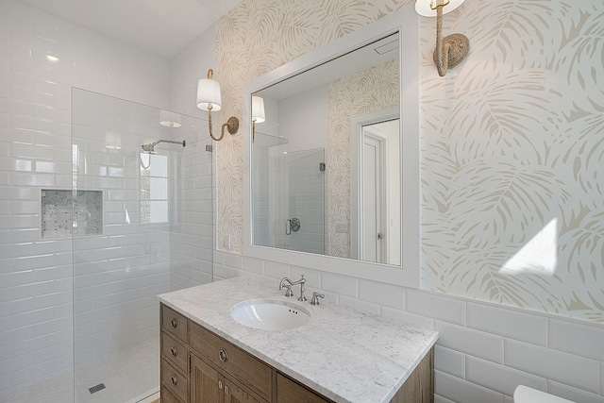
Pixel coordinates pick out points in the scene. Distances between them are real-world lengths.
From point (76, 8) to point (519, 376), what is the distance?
10.9ft

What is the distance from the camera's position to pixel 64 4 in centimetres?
206

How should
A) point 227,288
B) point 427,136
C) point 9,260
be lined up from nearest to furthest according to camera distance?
point 427,136, point 227,288, point 9,260

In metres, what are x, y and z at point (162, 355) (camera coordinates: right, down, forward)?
(-0.78, 0.87, 1.58)

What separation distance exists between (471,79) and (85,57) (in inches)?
113

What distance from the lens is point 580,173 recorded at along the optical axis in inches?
32.6

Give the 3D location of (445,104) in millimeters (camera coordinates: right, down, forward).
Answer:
(546, -369, 1063)

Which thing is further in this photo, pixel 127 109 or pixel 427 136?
pixel 127 109

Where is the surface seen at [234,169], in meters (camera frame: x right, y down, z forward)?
(-0.49, -0.23, 2.03)

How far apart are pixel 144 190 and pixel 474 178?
7.08 ft

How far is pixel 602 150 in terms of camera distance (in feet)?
2.62

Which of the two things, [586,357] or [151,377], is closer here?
[586,357]

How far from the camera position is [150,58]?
2723 millimetres

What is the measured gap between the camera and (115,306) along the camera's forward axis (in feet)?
7.09

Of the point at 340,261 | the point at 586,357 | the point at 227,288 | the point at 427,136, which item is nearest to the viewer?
the point at 586,357

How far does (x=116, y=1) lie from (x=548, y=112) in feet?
8.66

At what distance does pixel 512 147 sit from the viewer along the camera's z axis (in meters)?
0.94

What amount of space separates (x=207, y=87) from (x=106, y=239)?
1.36m

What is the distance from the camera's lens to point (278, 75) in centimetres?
168

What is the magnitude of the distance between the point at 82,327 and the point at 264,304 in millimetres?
1520

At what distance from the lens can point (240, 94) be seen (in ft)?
6.48

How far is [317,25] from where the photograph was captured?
150 centimetres

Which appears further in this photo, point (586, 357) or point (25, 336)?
point (25, 336)
